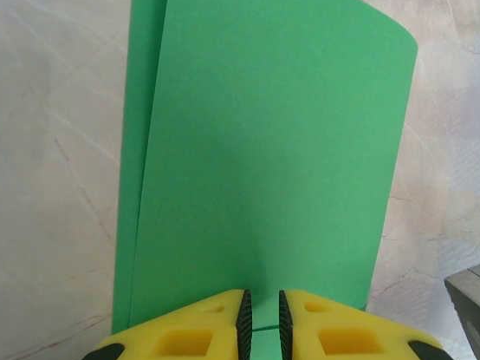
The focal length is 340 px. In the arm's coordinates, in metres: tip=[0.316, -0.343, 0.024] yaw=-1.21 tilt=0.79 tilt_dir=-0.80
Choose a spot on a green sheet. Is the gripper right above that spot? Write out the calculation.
Green sheet: pixel (284, 77)
Going straight down, the gripper lands at: (251, 299)
Offset right in the image ~ 0.011 m
Offset up in the image ~ 0.061 m
Image right, in the arm's axes = (cos(yaw), sin(yaw)) = (cos(-1.21), sin(-1.21)) = (0.353, -0.936)
Image up, in the arm's axes = (-sin(yaw), cos(yaw)) = (0.936, 0.353)
Move = offset right * image right + offset up * image up = 0.011 * (0.353, -0.936) + 0.061 * (0.936, 0.353) = (0.061, 0.011) m
Target = tip + move = (0.316, -0.343) + (0.061, 0.011) = (0.377, -0.332) m
Length of the move = sqrt(0.061**2 + 0.011**2) = 0.062 m
Lined up (within 0.02 m)? 0.062 >= 0.02, so no
